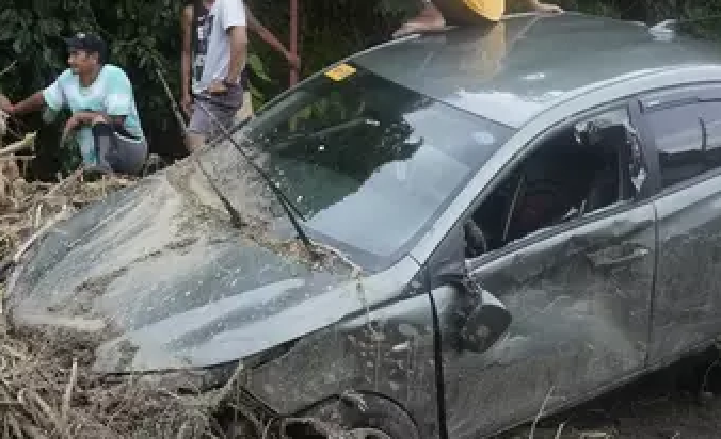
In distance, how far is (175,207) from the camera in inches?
280

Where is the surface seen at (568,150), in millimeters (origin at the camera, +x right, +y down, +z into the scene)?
(874, -292, 6864)

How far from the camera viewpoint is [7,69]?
10.2m

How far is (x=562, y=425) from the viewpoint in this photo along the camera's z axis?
23.4 ft

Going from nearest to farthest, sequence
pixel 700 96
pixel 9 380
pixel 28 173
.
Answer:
pixel 9 380
pixel 700 96
pixel 28 173

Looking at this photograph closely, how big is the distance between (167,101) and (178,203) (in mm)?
4211

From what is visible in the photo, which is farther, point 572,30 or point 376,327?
point 572,30

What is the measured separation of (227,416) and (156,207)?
1.45m

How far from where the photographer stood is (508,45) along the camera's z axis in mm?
7764

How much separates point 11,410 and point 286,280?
112 cm

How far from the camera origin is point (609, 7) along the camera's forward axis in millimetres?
12349

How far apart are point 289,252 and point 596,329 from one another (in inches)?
53.6

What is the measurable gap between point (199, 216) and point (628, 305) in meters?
1.85

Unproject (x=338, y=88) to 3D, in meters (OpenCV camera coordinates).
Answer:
(-0.10, -0.61, 7.62)

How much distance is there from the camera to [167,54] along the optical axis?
36.8 feet

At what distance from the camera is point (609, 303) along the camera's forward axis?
6853 mm

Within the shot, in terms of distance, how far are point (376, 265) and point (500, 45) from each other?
1.87m

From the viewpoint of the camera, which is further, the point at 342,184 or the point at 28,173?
the point at 28,173

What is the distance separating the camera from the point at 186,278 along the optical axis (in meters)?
6.38

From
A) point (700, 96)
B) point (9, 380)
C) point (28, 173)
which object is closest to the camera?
point (9, 380)

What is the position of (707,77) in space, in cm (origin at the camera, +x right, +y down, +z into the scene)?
(159, -65, 748)

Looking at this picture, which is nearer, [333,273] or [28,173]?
[333,273]

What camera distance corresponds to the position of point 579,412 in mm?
7553
